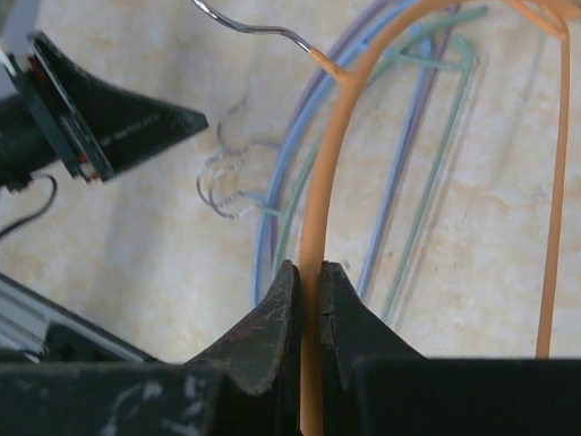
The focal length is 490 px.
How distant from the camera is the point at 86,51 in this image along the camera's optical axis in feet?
2.015

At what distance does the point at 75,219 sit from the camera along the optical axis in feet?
2.029

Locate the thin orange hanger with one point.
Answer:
(325, 153)

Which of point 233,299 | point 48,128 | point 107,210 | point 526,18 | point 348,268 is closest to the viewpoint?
point 48,128

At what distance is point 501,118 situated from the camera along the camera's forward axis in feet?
1.223

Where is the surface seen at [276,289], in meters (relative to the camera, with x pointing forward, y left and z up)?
(0.117, 0.003, -0.017)

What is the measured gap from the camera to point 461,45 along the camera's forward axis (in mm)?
387

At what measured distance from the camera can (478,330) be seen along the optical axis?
14.96 inches

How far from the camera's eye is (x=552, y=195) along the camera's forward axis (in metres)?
0.354

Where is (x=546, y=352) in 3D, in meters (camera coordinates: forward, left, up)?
(0.355, -0.192, -0.101)

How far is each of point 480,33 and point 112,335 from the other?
0.501 m

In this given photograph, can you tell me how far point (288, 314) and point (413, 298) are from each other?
326 millimetres

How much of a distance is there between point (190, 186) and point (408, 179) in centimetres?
23.6

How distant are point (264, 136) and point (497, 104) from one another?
219 millimetres

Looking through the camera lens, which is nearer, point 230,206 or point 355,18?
point 355,18

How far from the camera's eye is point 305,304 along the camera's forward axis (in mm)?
106

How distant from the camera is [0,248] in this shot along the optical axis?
0.693 metres

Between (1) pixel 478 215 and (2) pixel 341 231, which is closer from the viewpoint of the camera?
(1) pixel 478 215
